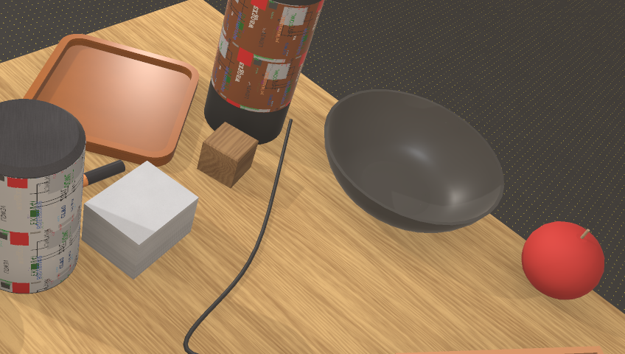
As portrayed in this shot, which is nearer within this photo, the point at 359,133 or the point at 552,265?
the point at 552,265

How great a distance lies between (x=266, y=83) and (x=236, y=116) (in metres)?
0.046

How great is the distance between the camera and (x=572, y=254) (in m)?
0.553

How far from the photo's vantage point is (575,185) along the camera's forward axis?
200.6cm

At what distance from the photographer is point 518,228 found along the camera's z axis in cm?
180.0

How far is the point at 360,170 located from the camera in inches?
24.96

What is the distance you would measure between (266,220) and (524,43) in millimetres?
2213

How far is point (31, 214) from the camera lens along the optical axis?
400 millimetres

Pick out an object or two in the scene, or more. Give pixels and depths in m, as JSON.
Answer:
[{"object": "block", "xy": [138, 218], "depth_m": 0.478}, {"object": "bowl", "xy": [411, 161], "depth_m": 0.662}, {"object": "tray", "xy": [119, 96], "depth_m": 0.615}]

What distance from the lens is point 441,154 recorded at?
2.170 ft

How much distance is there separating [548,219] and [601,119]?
644mm

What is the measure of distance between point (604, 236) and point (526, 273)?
144.2 centimetres

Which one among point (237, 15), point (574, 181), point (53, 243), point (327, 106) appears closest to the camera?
point (53, 243)

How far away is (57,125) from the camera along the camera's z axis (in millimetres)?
406

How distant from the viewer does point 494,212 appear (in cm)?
182.0

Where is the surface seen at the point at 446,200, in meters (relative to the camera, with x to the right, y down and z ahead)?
(0.125, 0.022, 0.633)

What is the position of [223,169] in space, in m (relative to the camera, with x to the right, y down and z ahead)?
(-0.074, -0.006, 0.567)

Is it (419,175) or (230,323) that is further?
(419,175)
